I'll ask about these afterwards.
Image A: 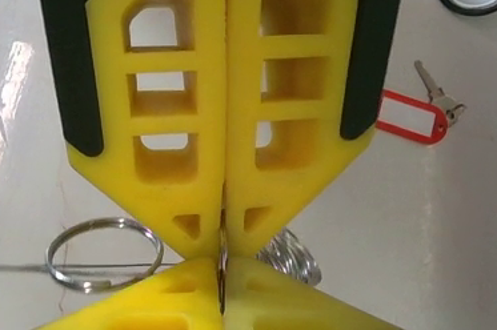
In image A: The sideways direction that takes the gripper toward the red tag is right.
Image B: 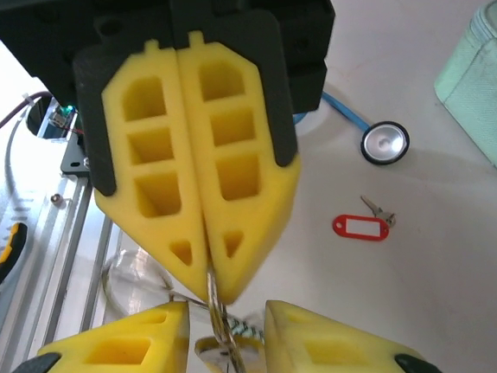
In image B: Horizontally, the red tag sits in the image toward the right.
